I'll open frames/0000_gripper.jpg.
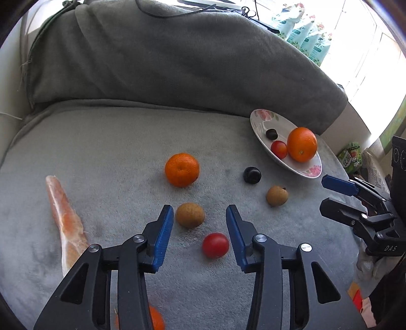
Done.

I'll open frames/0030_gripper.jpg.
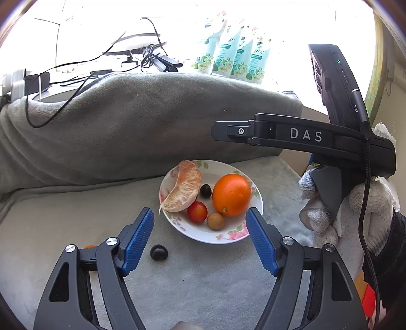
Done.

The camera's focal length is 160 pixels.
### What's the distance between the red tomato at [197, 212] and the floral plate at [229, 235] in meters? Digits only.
0.058

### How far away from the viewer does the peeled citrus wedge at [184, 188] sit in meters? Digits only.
0.229

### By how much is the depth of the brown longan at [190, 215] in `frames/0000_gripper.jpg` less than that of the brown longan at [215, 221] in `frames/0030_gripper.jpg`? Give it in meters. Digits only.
0.084

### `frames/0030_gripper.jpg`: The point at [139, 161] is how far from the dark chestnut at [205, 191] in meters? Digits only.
0.128

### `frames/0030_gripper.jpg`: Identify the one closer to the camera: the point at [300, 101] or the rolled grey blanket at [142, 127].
rolled grey blanket at [142, 127]

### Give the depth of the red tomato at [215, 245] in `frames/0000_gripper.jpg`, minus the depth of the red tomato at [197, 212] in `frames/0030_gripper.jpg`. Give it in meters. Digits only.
-0.102

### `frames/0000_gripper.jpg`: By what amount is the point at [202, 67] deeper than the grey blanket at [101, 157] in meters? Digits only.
0.037

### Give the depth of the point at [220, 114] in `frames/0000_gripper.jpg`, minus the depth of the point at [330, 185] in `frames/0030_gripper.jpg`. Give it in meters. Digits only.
0.196

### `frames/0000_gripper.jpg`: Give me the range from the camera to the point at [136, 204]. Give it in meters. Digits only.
0.146

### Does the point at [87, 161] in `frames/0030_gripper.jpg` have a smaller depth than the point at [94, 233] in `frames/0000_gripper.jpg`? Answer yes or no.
no

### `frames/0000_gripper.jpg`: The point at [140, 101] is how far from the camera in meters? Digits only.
0.245

